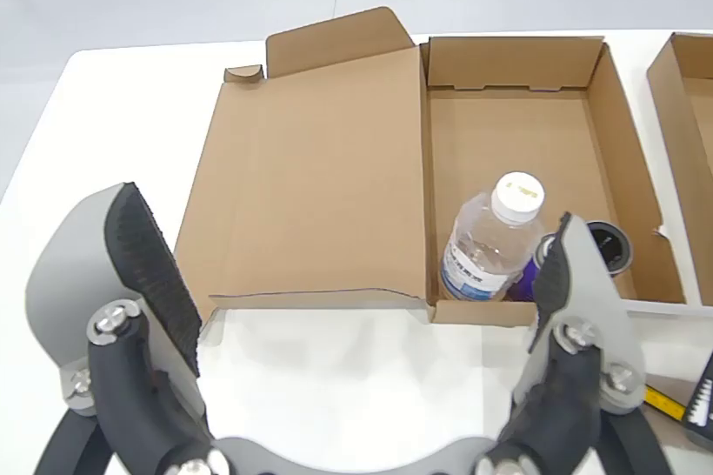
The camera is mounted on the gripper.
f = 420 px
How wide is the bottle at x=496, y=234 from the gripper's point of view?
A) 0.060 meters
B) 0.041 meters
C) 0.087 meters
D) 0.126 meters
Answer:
A) 0.060 meters
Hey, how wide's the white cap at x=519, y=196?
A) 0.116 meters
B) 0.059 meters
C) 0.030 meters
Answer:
C) 0.030 meters
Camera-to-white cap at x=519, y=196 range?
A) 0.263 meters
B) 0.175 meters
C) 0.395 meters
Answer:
A) 0.263 meters
